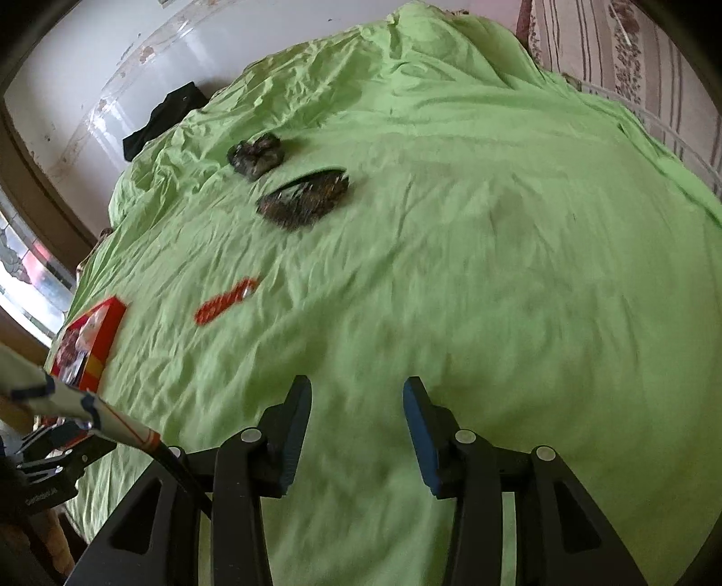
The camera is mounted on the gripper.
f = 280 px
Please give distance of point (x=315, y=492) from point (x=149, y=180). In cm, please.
~80.1 centimeters
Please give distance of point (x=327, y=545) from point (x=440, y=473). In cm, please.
~7.2 centimeters
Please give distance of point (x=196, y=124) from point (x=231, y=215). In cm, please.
~35.3 centimeters
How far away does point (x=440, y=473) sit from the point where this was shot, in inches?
~2.7 inches
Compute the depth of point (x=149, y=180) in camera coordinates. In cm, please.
~52.3 centimeters
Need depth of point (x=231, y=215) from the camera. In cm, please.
~33.1 centimeters
